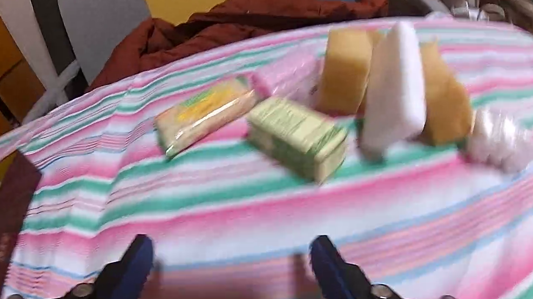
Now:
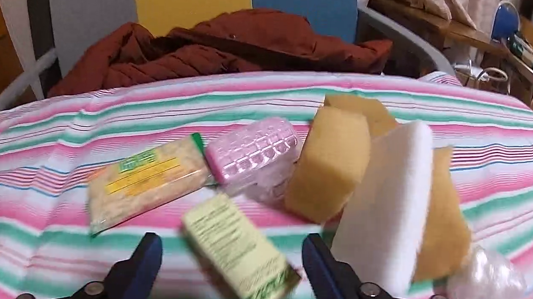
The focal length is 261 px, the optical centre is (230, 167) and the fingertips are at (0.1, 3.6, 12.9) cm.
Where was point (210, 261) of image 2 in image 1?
[276, 134]
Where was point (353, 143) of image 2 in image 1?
[359, 44]
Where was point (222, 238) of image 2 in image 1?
[282, 117]
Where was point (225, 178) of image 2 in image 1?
[272, 92]
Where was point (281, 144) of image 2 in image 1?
[309, 65]
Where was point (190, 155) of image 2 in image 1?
[240, 85]
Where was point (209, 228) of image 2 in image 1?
[271, 114]
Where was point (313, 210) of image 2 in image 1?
[343, 100]
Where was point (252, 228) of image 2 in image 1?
[302, 108]
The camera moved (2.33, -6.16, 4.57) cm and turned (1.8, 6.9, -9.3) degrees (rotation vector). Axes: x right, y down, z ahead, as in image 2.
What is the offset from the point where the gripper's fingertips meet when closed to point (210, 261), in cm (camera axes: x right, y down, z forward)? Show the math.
In image 1: (276, 134)
Lens distortion: small
Corrected for the turn = (276, 134) rotated by (-1.8, -6.9, 9.3) degrees = (248, 148)
Shift in y = 148 − 261 = -113 px
Pixels from centre = 148 − 167 = -19 px
Depth = (focal length × move down − pixels from centre × move ahead) ÷ shift = (261 × (-6.16) − (-19) × 4.57) ÷ (-113) = (-1607.76 − (-86.83)) ÷ (-113) = -1520.93 ÷ (-113) = 13.5 cm
Right of the camera ≈ -1.1 cm
Down from the camera ≈ 5.1 cm
Offset = (right, down, depth) − fingertips = (-1.1, 5.1, 13.5) − (0.1, 3.6, 12.9) = (-1.2, 1.5, 0.6) cm
Is that point where the fingertips would close? maybe
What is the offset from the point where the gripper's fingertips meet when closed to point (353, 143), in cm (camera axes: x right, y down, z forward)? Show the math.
In image 1: (359, 44)
Lens distortion: too large to triangulate
Depth ≈ 13.5 cm
Right of the camera ≈ 6.9 cm
Down from the camera ≈ -1.4 cm
Offset = (right, down, depth) − fingertips = (6.9, -1.4, 13.5) − (0.1, 3.6, 12.9) = (6.8, -5.0, 0.6) cm
Is that point where the fingertips would close? no
